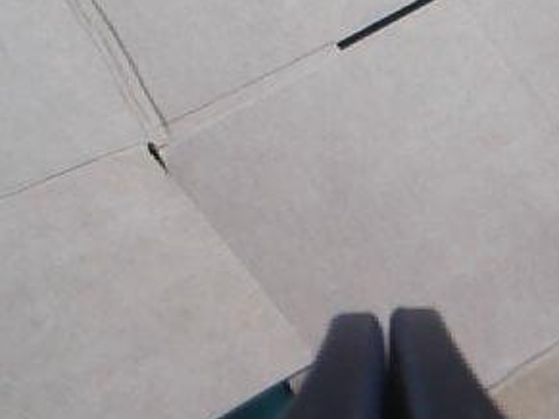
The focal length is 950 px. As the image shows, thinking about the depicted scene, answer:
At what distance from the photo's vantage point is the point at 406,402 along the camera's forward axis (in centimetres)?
9.4

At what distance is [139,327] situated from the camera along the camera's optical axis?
25.3 cm

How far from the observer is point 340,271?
254mm

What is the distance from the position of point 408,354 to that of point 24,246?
0.583 ft

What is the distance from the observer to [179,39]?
0.278 metres

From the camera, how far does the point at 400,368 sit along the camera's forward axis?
0.329 ft

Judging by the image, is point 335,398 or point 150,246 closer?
point 335,398

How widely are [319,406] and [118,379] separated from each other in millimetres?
163

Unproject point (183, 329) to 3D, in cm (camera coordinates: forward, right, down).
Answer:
(25.2, -2.4, 3.1)

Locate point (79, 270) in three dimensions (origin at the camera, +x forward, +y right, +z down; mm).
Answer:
(258, -52, 15)

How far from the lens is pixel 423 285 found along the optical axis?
9.92 inches

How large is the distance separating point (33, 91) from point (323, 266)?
9.6cm

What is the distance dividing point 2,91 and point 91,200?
0.139 ft

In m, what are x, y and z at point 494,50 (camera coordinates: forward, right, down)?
(0.271, 0.063, -0.046)

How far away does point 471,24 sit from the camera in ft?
0.901

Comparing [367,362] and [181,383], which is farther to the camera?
[181,383]

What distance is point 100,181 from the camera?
26.5cm

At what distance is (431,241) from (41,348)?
10.4 centimetres

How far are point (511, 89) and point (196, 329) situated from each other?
111mm

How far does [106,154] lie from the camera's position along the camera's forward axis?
268 mm

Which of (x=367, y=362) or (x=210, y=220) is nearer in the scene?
(x=367, y=362)
